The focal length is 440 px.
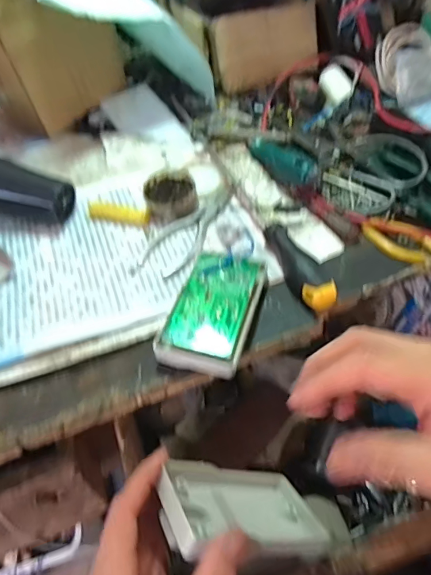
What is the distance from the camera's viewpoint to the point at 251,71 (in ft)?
1.85

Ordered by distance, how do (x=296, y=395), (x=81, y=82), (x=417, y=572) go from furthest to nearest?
1. (x=417, y=572)
2. (x=81, y=82)
3. (x=296, y=395)

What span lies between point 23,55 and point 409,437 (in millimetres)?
516

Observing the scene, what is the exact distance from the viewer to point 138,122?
54.3 centimetres

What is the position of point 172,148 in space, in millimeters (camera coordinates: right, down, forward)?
(-51, -165, 519)

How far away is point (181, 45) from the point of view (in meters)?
0.54

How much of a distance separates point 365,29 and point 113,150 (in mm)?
351

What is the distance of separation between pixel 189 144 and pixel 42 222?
193 mm

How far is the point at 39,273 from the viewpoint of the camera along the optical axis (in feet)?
1.36

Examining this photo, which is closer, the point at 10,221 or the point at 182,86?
the point at 10,221

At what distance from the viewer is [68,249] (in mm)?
435

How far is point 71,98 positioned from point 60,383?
1.261 feet

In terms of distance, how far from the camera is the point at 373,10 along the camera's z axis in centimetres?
53.9

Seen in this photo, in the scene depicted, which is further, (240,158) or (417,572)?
(417,572)

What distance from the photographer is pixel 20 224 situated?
0.46m

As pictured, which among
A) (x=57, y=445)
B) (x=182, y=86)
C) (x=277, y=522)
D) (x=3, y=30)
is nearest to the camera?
(x=277, y=522)

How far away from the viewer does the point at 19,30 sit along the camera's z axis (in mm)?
462

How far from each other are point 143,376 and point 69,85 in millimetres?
397

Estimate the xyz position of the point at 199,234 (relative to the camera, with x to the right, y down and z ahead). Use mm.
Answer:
(-16, -52, 435)

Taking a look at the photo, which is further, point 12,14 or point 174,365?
point 12,14

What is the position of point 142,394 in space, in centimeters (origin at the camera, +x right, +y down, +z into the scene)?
(-5.5, 8.0, 33.0)

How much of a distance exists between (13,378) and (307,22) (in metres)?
0.54

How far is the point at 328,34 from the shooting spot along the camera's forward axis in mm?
584
